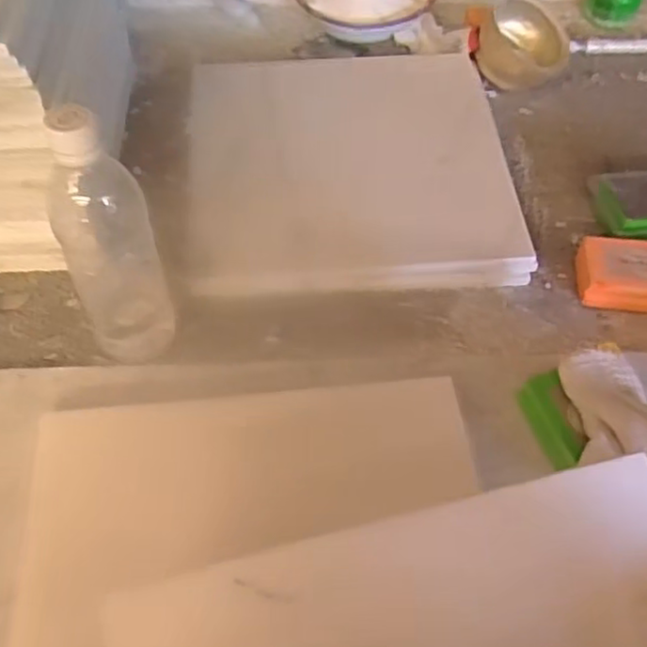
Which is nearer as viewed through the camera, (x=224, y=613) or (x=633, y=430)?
(x=224, y=613)

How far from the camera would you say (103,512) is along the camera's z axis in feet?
1.432

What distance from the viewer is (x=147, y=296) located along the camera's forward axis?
508 millimetres

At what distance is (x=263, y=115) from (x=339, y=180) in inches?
4.05

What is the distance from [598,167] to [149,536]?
1.852 feet

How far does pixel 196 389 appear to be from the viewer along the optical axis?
0.518m

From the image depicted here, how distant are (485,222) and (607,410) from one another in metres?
0.219

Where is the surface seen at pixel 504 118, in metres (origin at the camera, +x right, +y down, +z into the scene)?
(0.203, -0.229, 0.760)

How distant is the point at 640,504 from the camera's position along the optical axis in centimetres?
35.5

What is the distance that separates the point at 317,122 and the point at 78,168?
298 millimetres

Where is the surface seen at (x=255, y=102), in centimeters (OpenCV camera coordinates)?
(-6.7, -21.3, 66.0)

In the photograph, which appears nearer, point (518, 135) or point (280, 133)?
point (280, 133)

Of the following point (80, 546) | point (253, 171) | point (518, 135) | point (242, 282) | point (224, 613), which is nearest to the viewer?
point (224, 613)

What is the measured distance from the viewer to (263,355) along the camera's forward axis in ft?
1.764

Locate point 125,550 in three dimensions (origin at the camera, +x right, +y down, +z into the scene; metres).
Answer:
(-0.130, 0.149, 0.419)

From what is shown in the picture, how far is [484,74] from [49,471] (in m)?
0.599

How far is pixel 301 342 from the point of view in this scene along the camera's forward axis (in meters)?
0.546

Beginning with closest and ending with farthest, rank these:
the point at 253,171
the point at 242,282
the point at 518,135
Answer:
1. the point at 242,282
2. the point at 253,171
3. the point at 518,135

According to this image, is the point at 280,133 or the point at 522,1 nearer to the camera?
the point at 280,133

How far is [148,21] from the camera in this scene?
79.0 centimetres

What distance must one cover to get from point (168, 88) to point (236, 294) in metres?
0.320

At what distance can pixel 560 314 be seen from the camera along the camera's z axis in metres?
0.571

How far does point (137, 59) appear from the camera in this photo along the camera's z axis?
75.7cm
